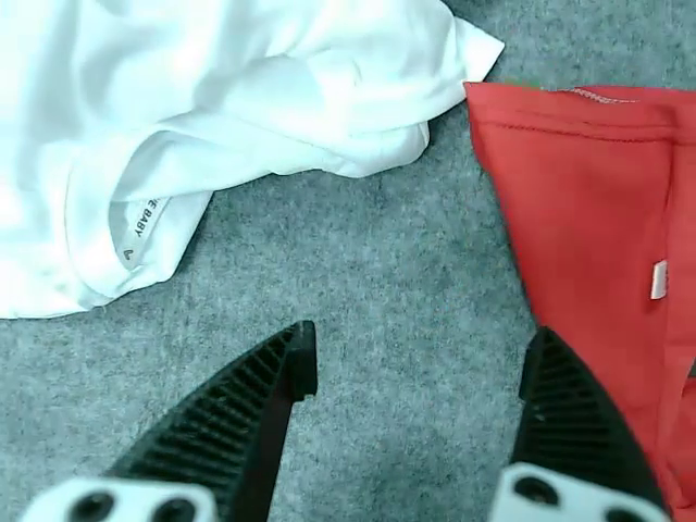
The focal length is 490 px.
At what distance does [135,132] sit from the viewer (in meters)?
0.201

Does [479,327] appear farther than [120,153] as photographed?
Yes

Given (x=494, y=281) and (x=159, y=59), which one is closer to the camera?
(x=159, y=59)

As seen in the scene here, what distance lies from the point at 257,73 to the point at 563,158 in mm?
142

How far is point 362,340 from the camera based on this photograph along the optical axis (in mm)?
241

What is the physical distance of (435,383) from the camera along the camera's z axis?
240 millimetres

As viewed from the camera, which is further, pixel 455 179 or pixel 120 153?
pixel 455 179

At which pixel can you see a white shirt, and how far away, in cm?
(219, 98), 19.9 cm

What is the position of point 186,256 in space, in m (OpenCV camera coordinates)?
(-0.074, 0.001, 0.246)

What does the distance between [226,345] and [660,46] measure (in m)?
0.260

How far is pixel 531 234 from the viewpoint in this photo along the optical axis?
0.229 m

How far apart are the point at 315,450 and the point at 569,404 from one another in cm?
16.8

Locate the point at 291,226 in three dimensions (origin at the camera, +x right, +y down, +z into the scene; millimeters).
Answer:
(-21, -14, 246)

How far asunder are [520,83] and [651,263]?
0.346ft

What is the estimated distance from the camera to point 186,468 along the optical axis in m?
0.082

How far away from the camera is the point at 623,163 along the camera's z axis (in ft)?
0.744

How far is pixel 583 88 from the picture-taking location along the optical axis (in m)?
0.240

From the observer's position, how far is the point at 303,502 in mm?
239
